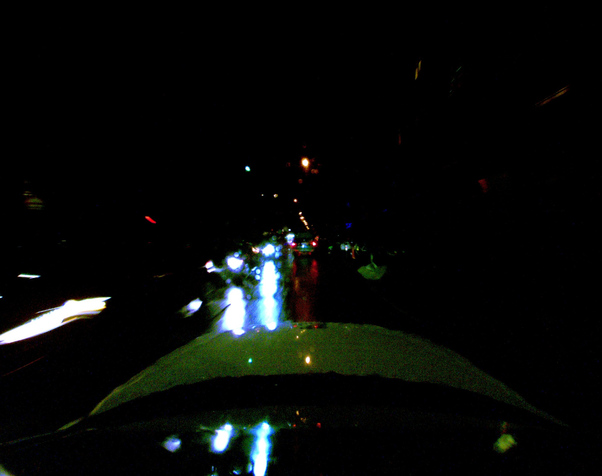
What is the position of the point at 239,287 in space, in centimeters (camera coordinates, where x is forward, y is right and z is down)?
(644, -189, 143)

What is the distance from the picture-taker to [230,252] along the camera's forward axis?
311 inches

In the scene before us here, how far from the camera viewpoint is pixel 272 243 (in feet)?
48.0

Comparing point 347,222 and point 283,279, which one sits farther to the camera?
point 347,222

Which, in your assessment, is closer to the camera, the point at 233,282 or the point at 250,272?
the point at 233,282

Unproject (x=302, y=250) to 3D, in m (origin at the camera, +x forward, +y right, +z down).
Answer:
(16.61, -0.19, 0.99)

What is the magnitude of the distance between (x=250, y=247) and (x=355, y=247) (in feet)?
25.7

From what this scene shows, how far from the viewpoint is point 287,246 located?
54.7ft

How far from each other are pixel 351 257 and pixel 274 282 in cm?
705

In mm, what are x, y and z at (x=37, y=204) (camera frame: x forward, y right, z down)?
(14035, -16656, -1957)

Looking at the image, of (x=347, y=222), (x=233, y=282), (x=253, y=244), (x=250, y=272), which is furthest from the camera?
(x=347, y=222)

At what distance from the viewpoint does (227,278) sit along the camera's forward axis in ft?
24.7

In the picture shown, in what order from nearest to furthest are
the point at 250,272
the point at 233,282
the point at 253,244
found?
the point at 233,282
the point at 250,272
the point at 253,244

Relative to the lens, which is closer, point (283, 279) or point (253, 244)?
point (283, 279)

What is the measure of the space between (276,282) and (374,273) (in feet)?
11.3

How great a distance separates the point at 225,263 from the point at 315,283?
3.16 meters

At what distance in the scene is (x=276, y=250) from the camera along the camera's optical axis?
15308 millimetres

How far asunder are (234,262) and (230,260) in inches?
5.8

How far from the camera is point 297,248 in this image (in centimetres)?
1660

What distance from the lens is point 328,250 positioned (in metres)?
16.7

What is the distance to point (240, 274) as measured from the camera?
8201 millimetres

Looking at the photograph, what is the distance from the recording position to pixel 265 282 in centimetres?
688

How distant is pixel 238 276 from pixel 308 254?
9169 mm
